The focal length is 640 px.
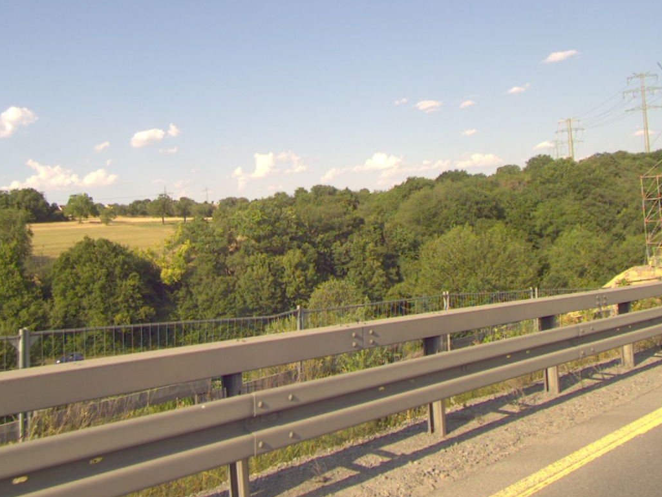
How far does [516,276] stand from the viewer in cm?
6071

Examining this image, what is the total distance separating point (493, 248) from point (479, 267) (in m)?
2.33

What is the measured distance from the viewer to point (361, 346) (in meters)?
54.6

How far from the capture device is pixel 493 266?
61318mm

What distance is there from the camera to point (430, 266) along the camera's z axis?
65.0 m

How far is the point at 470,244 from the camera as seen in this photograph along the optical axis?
6406 cm

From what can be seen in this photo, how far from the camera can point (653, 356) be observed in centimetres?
862

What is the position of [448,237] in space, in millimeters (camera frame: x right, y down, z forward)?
(11081, -1086, 64940)

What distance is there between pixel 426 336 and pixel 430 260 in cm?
738

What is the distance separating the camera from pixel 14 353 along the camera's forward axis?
42.6 metres

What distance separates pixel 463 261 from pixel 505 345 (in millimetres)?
55160

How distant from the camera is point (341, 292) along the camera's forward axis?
60013 millimetres

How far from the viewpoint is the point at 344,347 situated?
55.1m

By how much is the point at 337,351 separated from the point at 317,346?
1685mm

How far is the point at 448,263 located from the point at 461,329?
6401 mm

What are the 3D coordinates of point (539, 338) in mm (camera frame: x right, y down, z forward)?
(3593, 1508, 12125)

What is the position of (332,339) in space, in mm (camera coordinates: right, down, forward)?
(-59, 7620, 57132)
